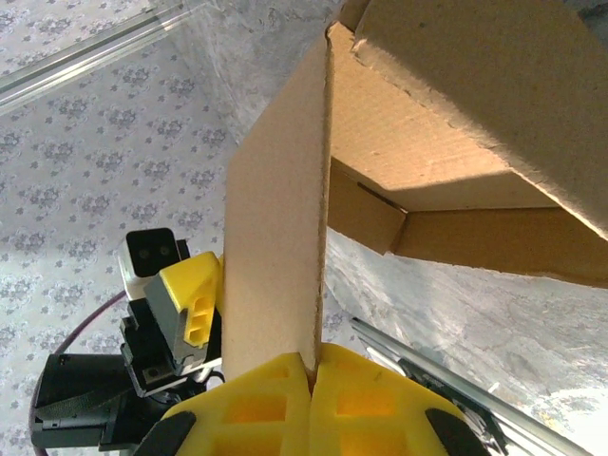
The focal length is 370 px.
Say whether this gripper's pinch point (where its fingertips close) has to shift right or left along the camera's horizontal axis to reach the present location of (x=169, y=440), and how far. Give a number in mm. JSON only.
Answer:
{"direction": "left", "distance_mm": 22}

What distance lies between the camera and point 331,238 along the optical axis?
56.2 cm

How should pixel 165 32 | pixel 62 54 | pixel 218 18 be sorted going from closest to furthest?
1. pixel 218 18
2. pixel 62 54
3. pixel 165 32

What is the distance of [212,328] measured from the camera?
0.904 feet

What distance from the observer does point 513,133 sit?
73 millimetres

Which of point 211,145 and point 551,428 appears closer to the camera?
point 551,428

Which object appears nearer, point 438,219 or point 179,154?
point 438,219

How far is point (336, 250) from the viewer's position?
57.0cm

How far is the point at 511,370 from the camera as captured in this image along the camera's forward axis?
1.038 ft

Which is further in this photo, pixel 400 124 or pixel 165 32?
pixel 165 32

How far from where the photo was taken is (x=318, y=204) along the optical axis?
78mm

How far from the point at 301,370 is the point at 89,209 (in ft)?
2.444

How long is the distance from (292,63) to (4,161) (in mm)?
628

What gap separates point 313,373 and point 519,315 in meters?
0.241

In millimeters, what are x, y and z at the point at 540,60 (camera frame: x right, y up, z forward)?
(47, 34, 74)

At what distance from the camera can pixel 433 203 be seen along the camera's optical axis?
0.249 metres

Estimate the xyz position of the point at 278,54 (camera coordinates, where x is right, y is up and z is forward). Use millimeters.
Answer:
(-25, 165, 350)

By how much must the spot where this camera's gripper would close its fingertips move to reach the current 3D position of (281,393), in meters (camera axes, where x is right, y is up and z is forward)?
(-0.006, 0.004, -0.023)

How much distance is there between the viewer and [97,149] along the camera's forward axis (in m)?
0.703

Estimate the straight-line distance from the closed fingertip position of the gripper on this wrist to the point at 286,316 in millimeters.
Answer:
15

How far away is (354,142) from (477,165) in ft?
0.224

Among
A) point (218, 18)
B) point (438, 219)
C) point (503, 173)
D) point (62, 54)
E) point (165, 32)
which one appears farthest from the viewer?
point (165, 32)

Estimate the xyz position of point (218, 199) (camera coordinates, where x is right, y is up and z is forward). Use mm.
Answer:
(-175, 60, 755)

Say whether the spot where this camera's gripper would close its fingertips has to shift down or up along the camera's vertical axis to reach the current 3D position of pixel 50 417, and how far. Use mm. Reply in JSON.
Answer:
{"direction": "down", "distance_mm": 107}

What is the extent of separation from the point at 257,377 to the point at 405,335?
49.2cm

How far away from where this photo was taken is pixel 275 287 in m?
0.111

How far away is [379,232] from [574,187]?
0.692 ft
